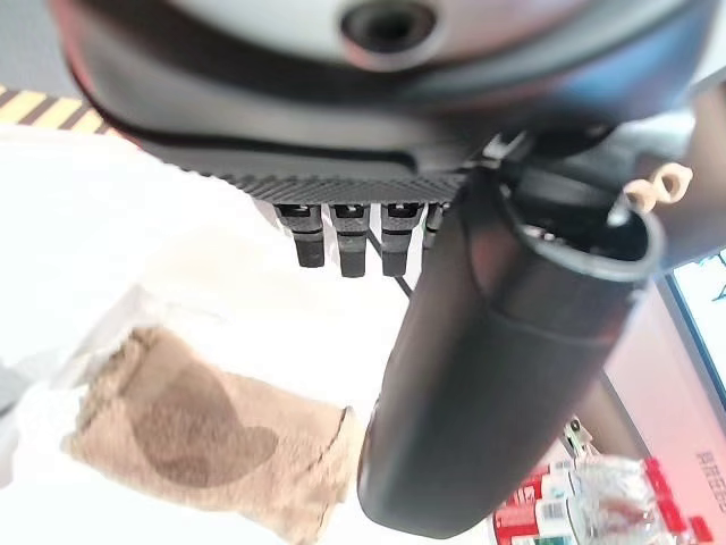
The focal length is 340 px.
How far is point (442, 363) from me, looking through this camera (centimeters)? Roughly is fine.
7
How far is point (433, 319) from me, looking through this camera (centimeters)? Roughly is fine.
7
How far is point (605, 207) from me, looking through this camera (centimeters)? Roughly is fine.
6
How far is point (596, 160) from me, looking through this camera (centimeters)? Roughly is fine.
6
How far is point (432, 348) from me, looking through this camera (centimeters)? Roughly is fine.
7
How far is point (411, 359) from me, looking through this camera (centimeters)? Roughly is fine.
8
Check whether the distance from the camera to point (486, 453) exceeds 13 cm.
No.
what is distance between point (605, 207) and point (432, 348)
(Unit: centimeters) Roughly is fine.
4
